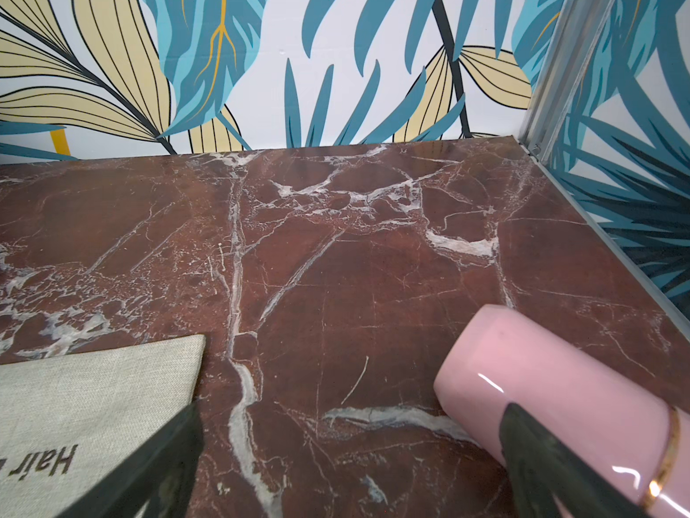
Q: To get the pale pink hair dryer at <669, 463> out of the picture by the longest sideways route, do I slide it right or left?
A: Left.
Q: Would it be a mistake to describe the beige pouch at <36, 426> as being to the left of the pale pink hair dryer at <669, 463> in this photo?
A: No.
